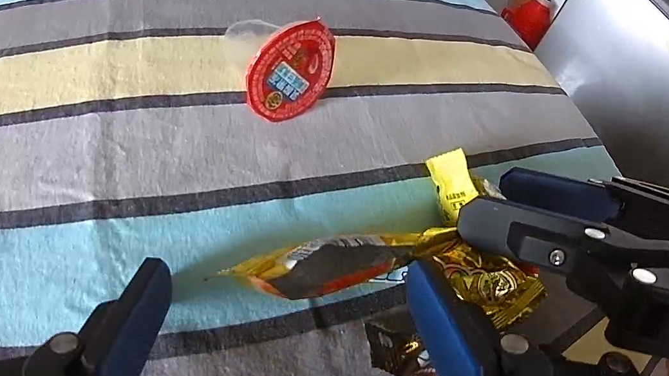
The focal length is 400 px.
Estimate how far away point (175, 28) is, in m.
0.200
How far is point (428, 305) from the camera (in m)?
0.094
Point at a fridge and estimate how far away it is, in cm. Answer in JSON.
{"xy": [615, 63], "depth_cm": 56.7}
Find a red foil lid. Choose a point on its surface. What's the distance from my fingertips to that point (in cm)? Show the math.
Where the fingertips would meet: at (285, 262), depth ≈ 13.1 cm
Red foil lid: at (290, 71), depth ≈ 16.0 cm
Ahead = object depth − fingertip depth = 16.0 − 13.1 = 2.9 cm
Right of the fingertips ≈ 0.2 cm
Down from the fingertips ≈ -7.0 cm
Total distance = √(ahead² + right² + down²) = √(2.9² + 0.2² + (-7.0)²) = 7.6 cm
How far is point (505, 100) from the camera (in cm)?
22.7
